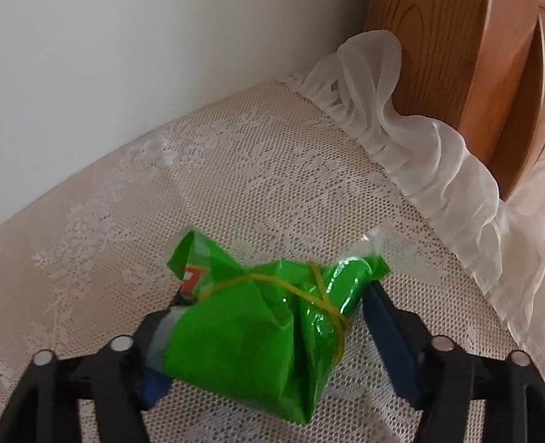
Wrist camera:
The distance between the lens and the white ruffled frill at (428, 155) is fourteen centimetres.
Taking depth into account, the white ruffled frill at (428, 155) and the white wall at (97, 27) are twenty centimetres apart.
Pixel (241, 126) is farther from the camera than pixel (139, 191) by two centimetres.
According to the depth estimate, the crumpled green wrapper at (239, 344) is eight centimetres from the camera.
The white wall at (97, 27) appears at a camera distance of twelve centimetres.
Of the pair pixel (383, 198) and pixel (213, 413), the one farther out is pixel (383, 198).
